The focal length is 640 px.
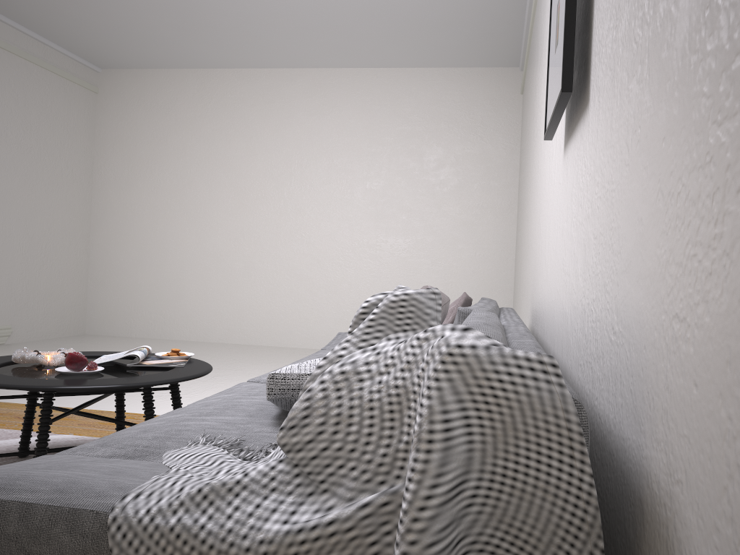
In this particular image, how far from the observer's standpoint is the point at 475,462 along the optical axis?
0.85 metres

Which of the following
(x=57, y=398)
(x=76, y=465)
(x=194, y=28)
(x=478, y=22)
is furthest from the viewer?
(x=194, y=28)

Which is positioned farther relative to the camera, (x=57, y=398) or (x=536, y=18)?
(x=536, y=18)

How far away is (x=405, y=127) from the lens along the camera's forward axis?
282 inches

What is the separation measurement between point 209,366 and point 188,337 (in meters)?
5.18

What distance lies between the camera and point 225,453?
134 cm

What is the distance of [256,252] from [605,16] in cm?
638

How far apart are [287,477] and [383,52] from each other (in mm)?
6340

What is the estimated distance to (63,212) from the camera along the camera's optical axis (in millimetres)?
7250

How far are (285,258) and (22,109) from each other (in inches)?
121

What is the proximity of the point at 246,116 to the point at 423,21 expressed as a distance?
260 centimetres

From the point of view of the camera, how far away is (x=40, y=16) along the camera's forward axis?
618 centimetres

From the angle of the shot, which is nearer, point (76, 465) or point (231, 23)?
point (76, 465)

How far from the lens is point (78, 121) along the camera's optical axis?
7440 millimetres

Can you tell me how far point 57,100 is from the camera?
7.07 metres

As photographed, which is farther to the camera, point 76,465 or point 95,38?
point 95,38

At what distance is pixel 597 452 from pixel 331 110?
6560 millimetres

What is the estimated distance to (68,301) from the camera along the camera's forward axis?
7.41 meters

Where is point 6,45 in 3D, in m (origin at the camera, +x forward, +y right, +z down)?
(6.28, -3.82, -2.29)

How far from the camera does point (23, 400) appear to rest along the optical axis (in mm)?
3922

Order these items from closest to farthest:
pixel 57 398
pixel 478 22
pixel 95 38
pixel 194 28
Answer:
pixel 57 398 < pixel 478 22 < pixel 194 28 < pixel 95 38

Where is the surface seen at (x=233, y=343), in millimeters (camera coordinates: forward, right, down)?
(7467, -1896, 763)

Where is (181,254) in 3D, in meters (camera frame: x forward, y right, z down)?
(7.57, -2.54, -0.29)
